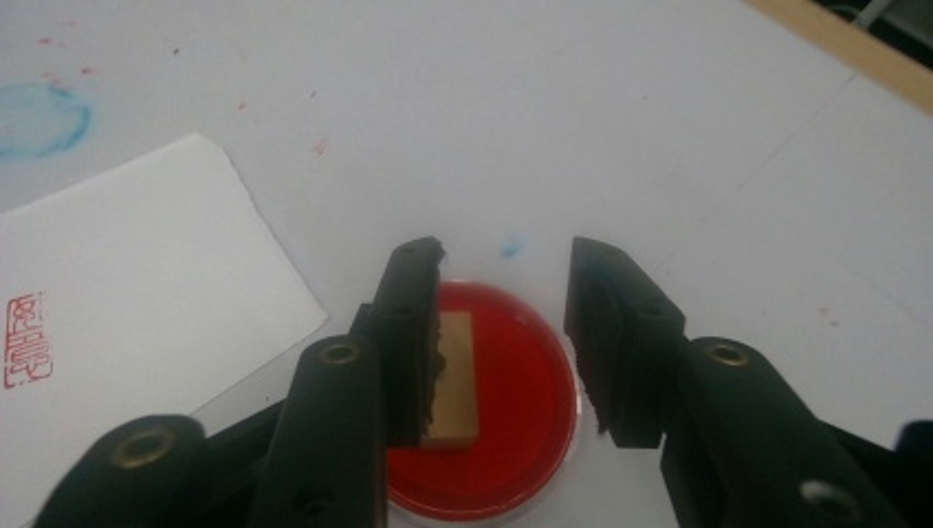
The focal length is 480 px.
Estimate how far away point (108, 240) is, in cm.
17.5
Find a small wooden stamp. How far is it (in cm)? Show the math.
Position in the image: (454, 372)
Edges: (451, 311), (451, 447)
Apparent size = 447 - 311 = 136 px
Physical size ~ 3.9 cm
Distance = focal length * physical size / apparent size = 480 * 3.9 / 136 = 13.8 cm
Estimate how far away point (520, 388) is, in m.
0.156
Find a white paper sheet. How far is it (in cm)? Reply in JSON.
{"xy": [133, 273], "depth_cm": 17.0}
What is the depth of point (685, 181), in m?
0.231
